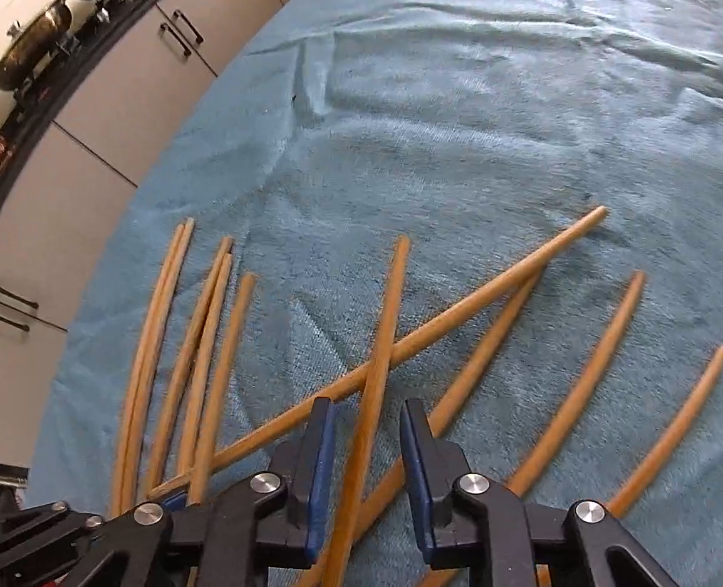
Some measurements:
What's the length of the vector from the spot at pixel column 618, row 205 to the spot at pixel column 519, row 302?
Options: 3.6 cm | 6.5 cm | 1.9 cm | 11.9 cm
6.5 cm
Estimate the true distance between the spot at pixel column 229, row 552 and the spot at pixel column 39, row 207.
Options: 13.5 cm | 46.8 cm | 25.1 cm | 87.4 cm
87.4 cm
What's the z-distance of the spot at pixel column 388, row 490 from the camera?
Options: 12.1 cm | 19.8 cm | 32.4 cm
12.1 cm
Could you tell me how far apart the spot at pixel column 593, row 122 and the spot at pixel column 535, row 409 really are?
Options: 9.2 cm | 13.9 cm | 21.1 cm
13.9 cm
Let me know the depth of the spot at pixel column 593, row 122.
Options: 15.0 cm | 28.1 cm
15.0 cm
